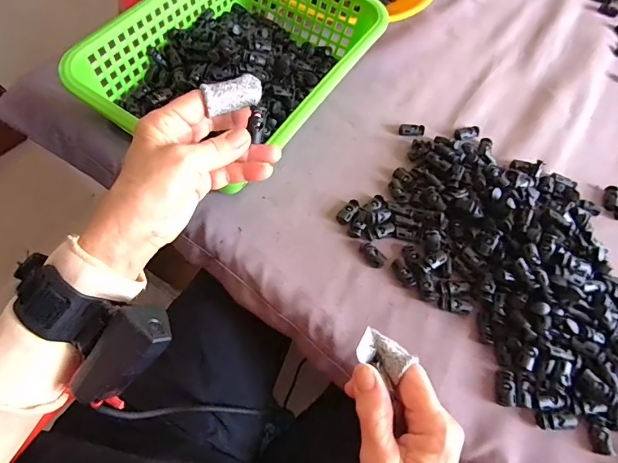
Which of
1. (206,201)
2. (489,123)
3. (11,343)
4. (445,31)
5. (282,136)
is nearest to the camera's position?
(11,343)

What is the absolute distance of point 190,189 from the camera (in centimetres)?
25.7

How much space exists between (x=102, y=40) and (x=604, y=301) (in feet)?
1.707

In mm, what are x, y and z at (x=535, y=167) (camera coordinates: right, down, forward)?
(238, -69, 459)

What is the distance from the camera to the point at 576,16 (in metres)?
0.615

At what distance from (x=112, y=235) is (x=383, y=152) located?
12.25 inches

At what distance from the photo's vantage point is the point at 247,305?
382 millimetres

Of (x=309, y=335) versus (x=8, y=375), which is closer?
(x=8, y=375)

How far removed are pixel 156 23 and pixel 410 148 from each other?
30.6 cm

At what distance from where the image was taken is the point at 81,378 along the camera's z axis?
24.3 centimetres

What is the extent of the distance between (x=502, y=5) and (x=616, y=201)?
331 mm

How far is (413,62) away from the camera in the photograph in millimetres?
531

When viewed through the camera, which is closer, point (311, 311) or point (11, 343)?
point (11, 343)

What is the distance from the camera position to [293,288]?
367 mm

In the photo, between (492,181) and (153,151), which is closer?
(153,151)

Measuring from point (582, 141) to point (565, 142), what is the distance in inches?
1.00

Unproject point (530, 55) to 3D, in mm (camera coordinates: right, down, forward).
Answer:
(291, -234, 563)

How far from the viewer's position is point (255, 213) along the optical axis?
1.305 ft

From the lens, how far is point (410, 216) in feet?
1.353

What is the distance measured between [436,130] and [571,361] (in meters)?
0.261

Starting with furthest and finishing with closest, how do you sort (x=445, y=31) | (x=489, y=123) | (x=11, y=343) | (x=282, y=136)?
(x=445, y=31) → (x=489, y=123) → (x=282, y=136) → (x=11, y=343)

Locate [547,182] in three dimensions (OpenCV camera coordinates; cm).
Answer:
(25.1, -5.3, 46.0)

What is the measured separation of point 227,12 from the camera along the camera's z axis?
0.504 meters
